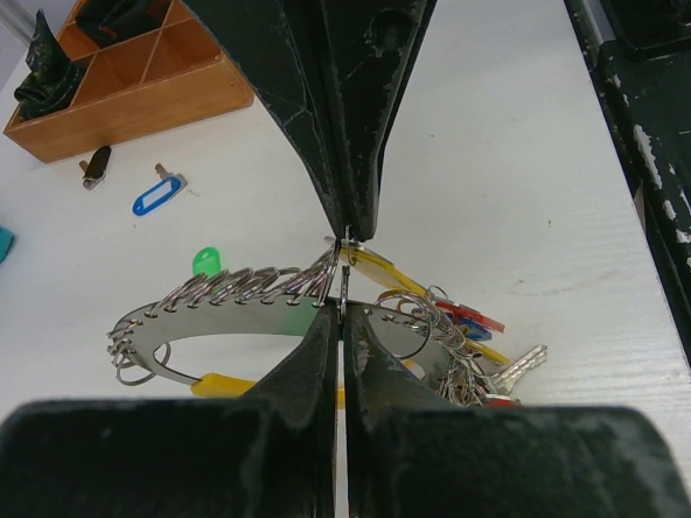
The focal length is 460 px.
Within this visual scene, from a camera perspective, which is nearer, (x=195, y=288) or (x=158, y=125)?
(x=195, y=288)

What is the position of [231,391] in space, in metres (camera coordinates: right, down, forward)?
(-0.045, 0.052, 0.179)

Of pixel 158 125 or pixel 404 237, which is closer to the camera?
pixel 404 237

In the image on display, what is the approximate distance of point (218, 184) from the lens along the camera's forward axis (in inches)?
14.60

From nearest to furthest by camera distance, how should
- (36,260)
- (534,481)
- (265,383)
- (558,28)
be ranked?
(534,481), (265,383), (558,28), (36,260)

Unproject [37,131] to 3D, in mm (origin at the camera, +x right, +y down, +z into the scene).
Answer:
(-303, -126, 445)

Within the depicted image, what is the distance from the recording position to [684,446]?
187 mm

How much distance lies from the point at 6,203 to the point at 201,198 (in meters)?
0.263

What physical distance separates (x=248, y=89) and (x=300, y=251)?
7.15 inches

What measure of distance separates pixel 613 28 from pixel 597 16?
0.019 meters

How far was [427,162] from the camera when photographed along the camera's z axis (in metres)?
0.307

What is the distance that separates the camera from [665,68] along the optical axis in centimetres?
27.6

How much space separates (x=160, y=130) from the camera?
43.7cm

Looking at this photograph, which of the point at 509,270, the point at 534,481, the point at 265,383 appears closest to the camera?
the point at 534,481

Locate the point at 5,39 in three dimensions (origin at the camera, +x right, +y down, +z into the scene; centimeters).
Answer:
(-51.0, -33.0, 67.7)

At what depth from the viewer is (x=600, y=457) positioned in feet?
0.102

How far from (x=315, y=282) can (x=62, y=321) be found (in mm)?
305

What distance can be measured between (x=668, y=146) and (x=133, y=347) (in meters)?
0.287

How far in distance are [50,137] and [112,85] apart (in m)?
0.082

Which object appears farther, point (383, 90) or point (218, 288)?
point (218, 288)

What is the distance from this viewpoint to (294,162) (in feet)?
1.157

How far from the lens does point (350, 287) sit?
11.04 inches

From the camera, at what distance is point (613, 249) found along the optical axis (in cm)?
23.7
